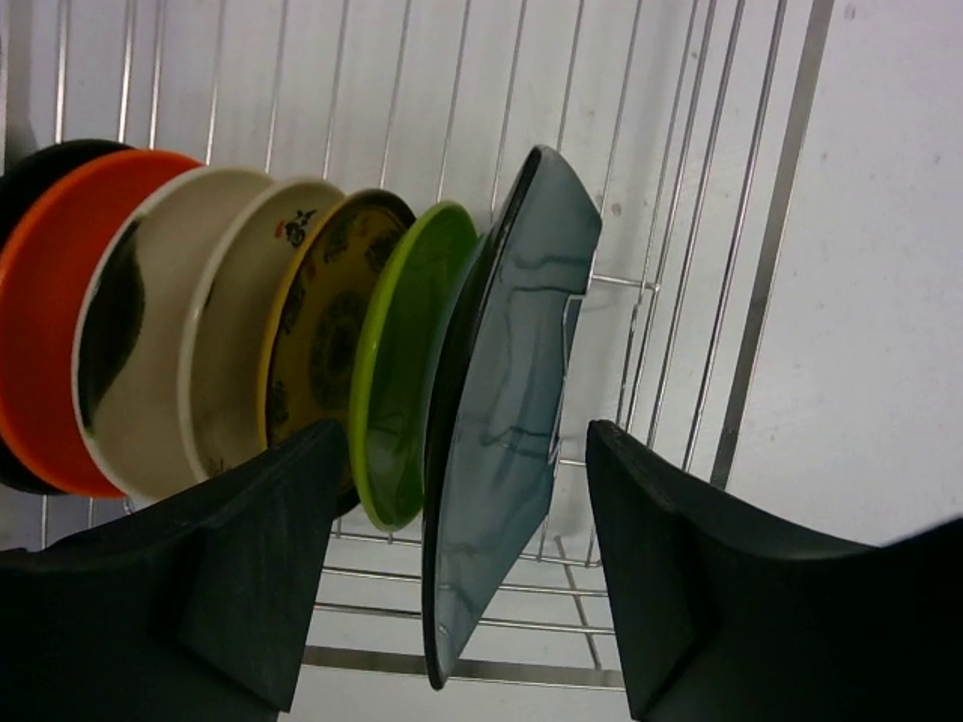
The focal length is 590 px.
On which side of the green plate seen at [399, 376] does the gripper appear in the picture, right or left? -> Right.
To bring the dish rack seen at [760, 301] to the green plate seen at [399, 376], should the robot move it toward the left or the right side of the image? -> Left.
The dish rack seen at [760, 301] is fixed in place. Closer to the camera or farther from it: which way does the green plate seen at [399, 376] have to go to reach it? -> Farther.
